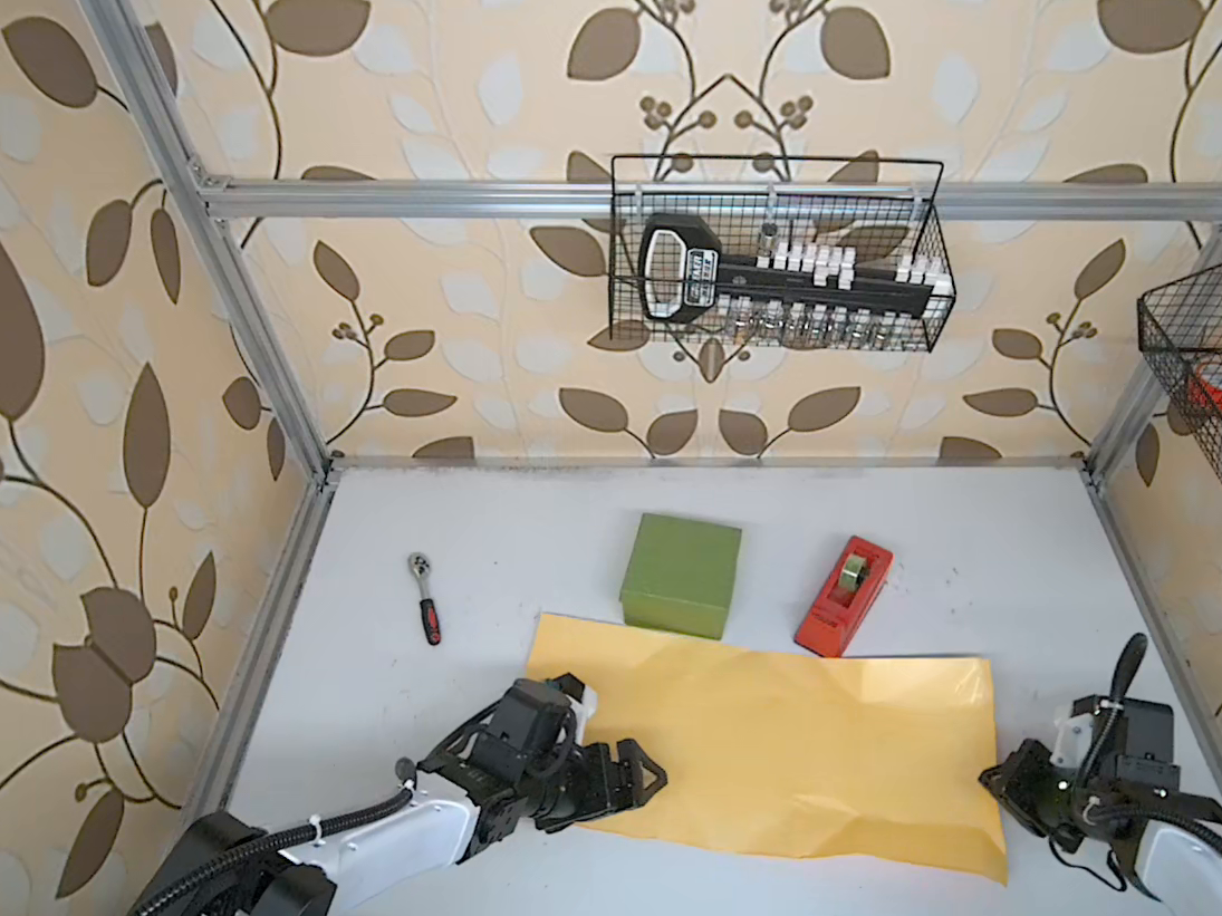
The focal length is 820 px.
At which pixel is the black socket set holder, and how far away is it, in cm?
(685, 271), 85.2 cm
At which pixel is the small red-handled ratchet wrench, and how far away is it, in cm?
(420, 566), 109.2 cm
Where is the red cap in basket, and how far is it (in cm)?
(1221, 391), 82.0 cm
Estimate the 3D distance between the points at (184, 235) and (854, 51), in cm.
76.2
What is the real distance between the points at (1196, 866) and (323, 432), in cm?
117.4
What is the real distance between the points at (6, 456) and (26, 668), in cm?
18.4
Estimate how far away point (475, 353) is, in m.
1.113
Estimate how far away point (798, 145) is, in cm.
89.9
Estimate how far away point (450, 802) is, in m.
0.615
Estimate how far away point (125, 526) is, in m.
0.864
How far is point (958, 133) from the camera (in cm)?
88.6
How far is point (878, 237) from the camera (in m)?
0.956
